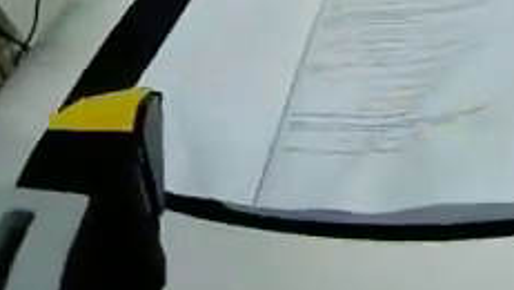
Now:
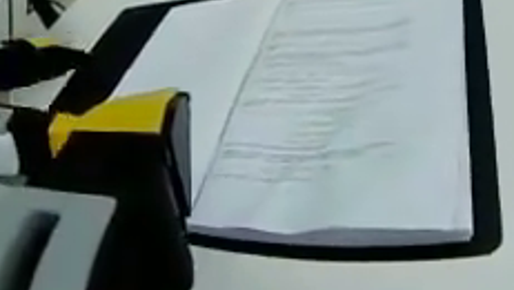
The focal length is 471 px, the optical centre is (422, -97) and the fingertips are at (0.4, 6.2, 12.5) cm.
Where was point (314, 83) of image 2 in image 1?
[390, 44]
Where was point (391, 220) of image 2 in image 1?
[493, 193]
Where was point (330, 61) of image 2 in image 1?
[405, 20]
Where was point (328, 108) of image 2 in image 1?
[409, 71]
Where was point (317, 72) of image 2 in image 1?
[391, 32]
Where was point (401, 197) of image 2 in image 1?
[503, 166]
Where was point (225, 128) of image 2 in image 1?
[290, 97]
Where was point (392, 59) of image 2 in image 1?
[475, 16]
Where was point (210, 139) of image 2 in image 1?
[272, 111]
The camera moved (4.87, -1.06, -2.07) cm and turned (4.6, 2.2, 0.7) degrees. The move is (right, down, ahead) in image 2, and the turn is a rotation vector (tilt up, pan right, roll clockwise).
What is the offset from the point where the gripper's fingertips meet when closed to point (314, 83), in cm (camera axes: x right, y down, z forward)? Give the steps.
In image 1: (390, 44)
Lens distortion: too large to triangulate
Estimated depth ≈ 33.8 cm
Right of the camera ≈ -8.3 cm
Down from the camera ≈ 13.9 cm
Offset = (right, down, depth) − fingertips = (-8.3, 13.9, 33.8) − (0.4, 6.2, 12.5) = (-8.7, 7.7, 21.3) cm
Between the fingers? no
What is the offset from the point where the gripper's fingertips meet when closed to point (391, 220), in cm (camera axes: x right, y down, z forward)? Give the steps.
In image 1: (493, 193)
Lens distortion: too large to triangulate
Estimated depth ≈ 21.5 cm
Right of the camera ≈ -1.7 cm
Down from the camera ≈ 17.3 cm
Offset = (right, down, depth) − fingertips = (-1.7, 17.3, 21.5) − (0.4, 6.2, 12.5) = (-2.1, 11.1, 9.0) cm
Between the fingers? no
